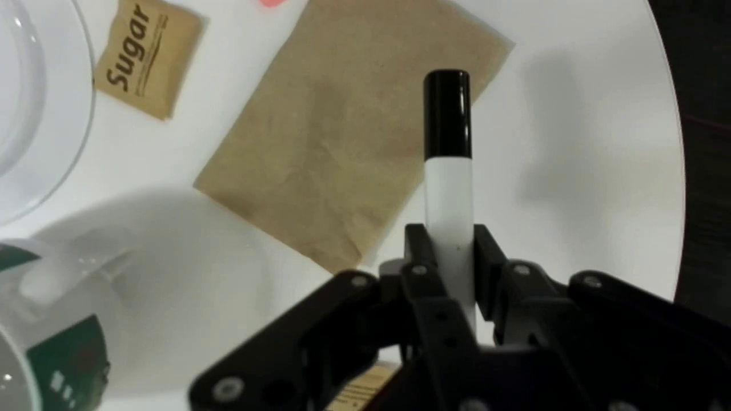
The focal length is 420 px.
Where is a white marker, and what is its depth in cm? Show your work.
Position in the image: (448, 133)
Opposite edges: (426, 201), (472, 200)
Apparent size = √((472 − 426)² + (201 − 200)²) = 46 px
Physical size ≈ 1.7 cm
Distance from the camera = focal length × physical size / apparent size = 420 × 1.7 / 46 = 15.5 cm
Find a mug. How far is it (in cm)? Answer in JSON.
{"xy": [61, 311], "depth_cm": 19.0}
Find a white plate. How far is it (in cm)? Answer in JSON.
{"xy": [44, 46], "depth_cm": 23.0}
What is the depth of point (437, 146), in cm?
15.5
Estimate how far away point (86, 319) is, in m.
0.204
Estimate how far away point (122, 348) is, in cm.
24.4
